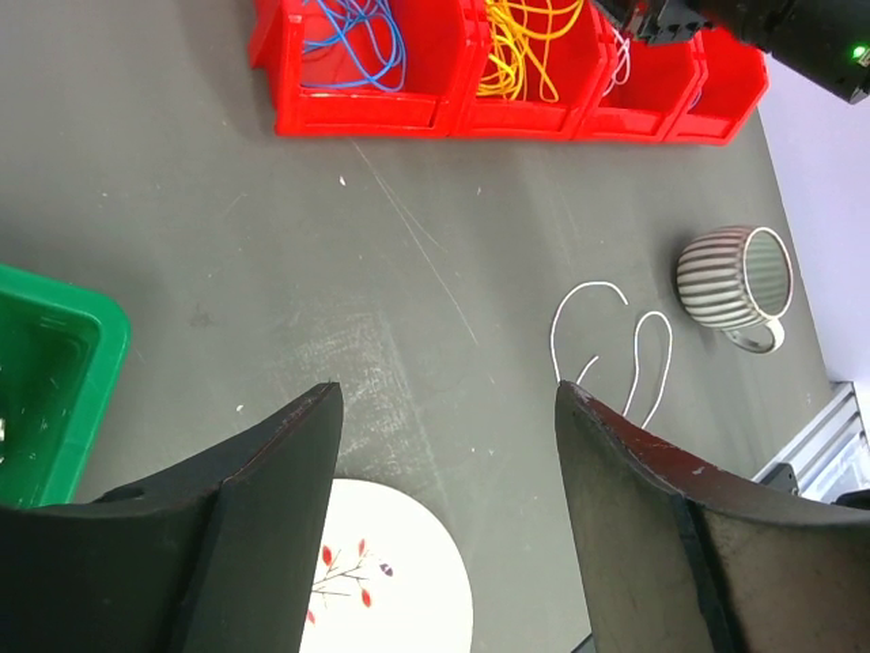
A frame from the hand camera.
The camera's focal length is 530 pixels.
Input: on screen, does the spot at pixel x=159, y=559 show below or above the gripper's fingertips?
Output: below
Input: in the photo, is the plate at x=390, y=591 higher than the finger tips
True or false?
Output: false
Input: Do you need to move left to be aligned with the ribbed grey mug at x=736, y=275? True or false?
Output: false
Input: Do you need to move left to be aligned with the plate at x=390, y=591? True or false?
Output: true
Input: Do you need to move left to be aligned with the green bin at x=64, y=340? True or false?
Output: true
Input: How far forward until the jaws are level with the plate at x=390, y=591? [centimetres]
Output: approx. 0.7 cm
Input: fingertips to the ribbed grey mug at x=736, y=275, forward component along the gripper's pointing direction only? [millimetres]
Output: approx. 261 mm
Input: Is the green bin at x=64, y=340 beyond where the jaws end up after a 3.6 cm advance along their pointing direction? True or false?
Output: true
